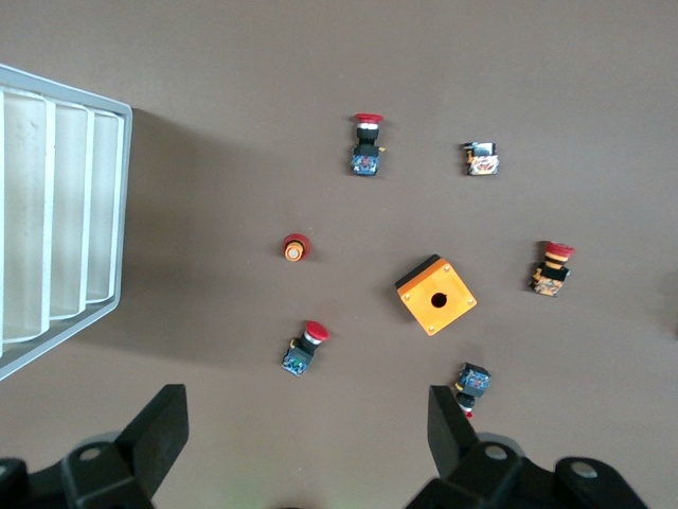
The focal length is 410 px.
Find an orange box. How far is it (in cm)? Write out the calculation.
Location: (434, 294)
Endpoints: (415, 267), (453, 320)
Size in pixels = √((453 − 415)² + (320 − 267)²) = 65 px
Actual size ≈ 9.1 cm
Depth = focal length × actual size / size in pixels = 410 × 9.1 / 65 = 57.4 cm
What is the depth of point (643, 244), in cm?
60.4
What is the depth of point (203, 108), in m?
0.55
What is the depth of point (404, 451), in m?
0.67
